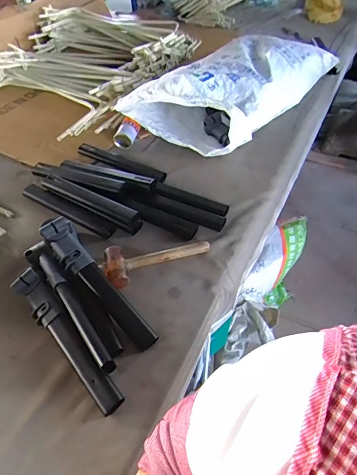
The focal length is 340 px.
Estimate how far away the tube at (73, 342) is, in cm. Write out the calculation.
Edge pixels: (22, 274), (117, 408)
Real size ≈ 34.8 cm
Size in pixels = √((117 − 22)² + (408 − 274)²) = 164 px
Distance from the camera = focal length × real size ÷ size in pixels = 340 × 34.8 ÷ 164 = 72.1 cm
